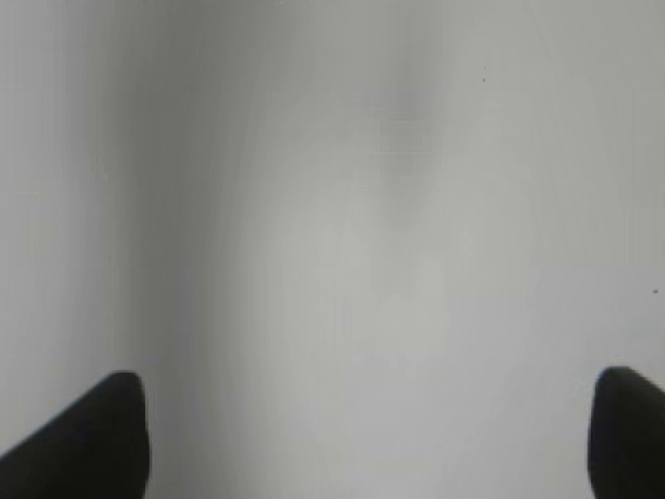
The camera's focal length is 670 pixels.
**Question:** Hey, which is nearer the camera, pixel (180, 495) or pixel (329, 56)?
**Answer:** pixel (329, 56)

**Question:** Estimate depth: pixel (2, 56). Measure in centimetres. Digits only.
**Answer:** 27.1

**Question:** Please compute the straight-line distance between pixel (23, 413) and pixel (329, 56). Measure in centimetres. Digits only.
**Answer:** 19.5

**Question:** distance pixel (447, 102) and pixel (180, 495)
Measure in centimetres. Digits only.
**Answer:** 19.1

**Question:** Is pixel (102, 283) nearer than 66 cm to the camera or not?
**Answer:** yep

